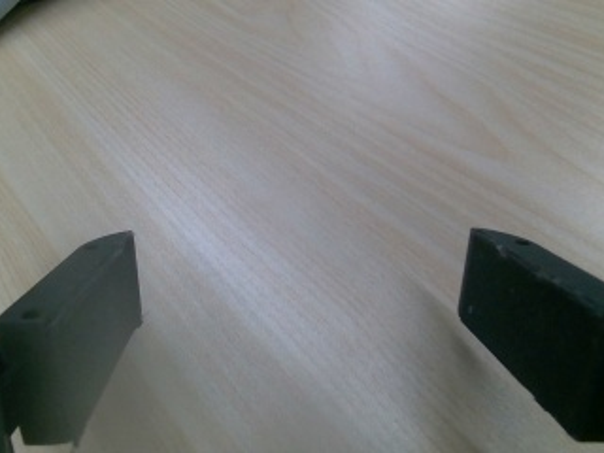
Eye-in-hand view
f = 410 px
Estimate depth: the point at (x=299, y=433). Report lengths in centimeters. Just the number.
9.6
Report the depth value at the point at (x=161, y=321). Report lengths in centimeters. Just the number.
10.8
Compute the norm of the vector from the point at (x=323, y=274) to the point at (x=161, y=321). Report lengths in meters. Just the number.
0.047
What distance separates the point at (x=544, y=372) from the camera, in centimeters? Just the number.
7.4
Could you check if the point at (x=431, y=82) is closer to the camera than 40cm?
Yep.
